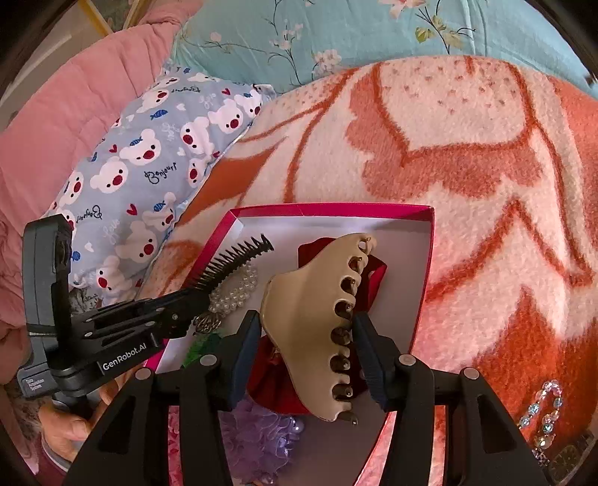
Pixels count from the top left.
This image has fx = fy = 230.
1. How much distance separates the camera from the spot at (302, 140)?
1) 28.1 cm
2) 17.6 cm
1)
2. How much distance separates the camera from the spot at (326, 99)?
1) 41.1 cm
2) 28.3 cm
2)
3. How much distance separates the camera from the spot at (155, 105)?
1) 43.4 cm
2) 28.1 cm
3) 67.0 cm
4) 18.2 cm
2)
